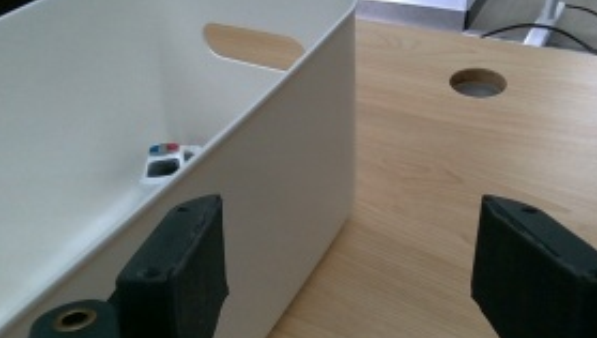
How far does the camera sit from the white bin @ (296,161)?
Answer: 217 mm
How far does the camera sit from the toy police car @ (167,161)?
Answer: 328 mm
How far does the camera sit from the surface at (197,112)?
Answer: 357 mm
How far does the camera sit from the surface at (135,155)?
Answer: 353 mm
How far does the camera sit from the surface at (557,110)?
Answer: 384 mm
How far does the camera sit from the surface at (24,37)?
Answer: 266 mm
